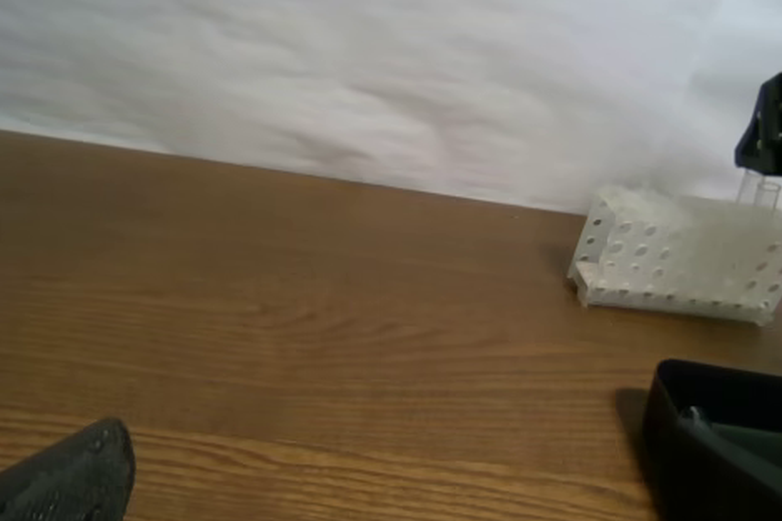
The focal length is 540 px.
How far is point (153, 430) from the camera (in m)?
0.30
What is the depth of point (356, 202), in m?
0.59
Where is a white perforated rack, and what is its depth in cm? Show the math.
Pixel: (692, 255)
Endpoints: (685, 312), (699, 198)
Apparent size = sqrt((699 - 685)^2 + (312 - 198)^2) = 115 px
Real size: about 10.2 cm
Distance = focal length * real size / apparent size = 540 * 10.2 / 115 = 47.9 cm
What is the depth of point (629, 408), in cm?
37.1
